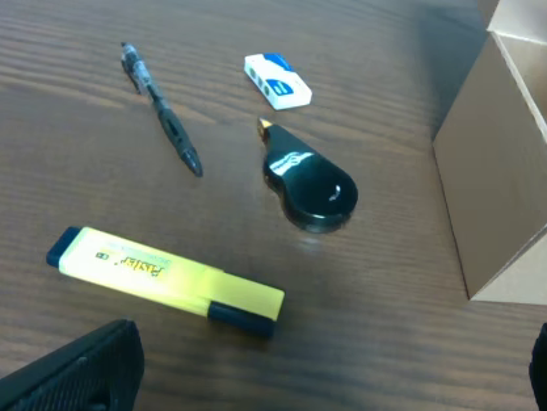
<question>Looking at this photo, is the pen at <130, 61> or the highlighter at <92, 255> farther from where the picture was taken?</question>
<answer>pen</answer>
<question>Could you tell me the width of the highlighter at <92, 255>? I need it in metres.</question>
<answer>0.023</answer>
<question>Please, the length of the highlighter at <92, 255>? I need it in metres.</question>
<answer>0.114</answer>
